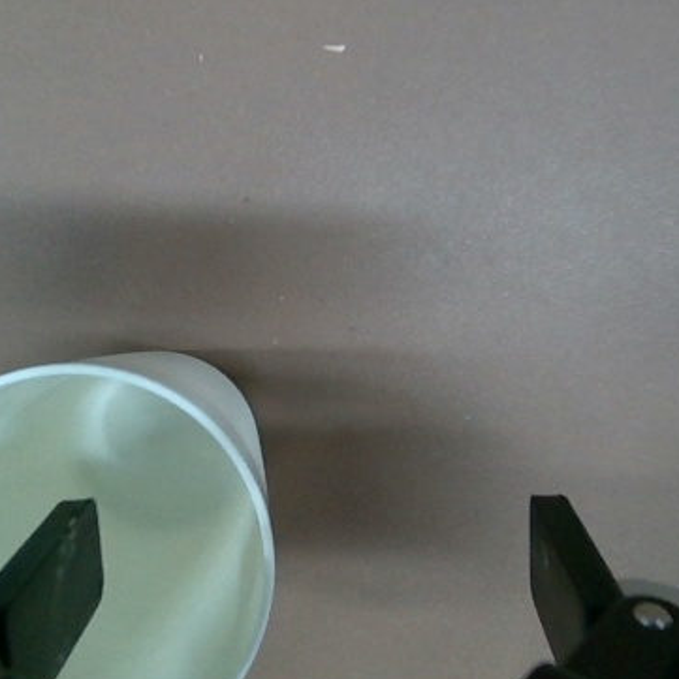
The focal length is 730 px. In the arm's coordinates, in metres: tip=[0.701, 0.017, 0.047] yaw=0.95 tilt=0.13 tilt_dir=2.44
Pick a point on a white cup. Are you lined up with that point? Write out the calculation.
White cup: at (145, 435)
Going straight down, the gripper lands at: (321, 450)
Offset right in the image ≈ -0.051 m
Offset up in the image ≈ 0.006 m
Image right, in the arm's axes = (cos(yaw), sin(yaw)) = (cos(0.95), sin(0.95)) = (0.582, 0.813)
Image up, in the arm's axes = (-sin(yaw), cos(yaw)) = (-0.813, 0.582)
Move = offset right × image right + offset up × image up = -0.051 × (0.582, 0.813) + 0.006 × (-0.813, 0.582) = (-0.035, -0.038) m
New position = tip + move = (0.701, 0.017) + (-0.035, -0.038) = (0.666, -0.021) m
Length of the move = √((-0.035)² + (-0.038)²) = 0.052 m
Lined up (within 0.02 m)? 0.052 ≥ 0.02, so no
